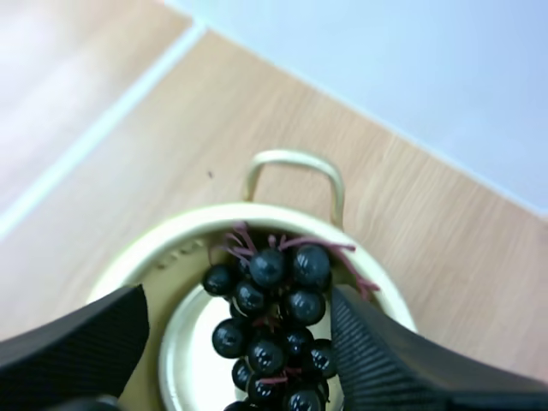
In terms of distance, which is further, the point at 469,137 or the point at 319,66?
the point at 319,66

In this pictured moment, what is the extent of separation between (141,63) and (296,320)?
269mm

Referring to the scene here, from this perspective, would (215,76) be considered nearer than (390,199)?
No

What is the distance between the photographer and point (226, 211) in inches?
6.87

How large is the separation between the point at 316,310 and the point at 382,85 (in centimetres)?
18.8

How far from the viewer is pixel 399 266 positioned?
0.234m

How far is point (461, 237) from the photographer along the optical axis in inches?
9.40

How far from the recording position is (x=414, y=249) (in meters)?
0.238

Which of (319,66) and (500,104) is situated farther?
(319,66)

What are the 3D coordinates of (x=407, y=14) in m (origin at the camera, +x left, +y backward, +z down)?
(-0.091, -0.233, -0.137)

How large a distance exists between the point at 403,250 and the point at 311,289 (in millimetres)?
102

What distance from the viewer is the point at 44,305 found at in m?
0.235

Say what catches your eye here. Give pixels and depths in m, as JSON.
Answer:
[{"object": "grapes", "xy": [270, 318], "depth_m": 0.179}]

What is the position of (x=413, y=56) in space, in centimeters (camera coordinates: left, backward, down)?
(-10.1, -24.6, -11.4)

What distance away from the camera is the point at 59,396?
0.072 metres

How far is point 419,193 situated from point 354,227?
0.187 ft

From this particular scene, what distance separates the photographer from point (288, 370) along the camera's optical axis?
0.170 metres

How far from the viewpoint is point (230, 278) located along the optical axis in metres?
0.191
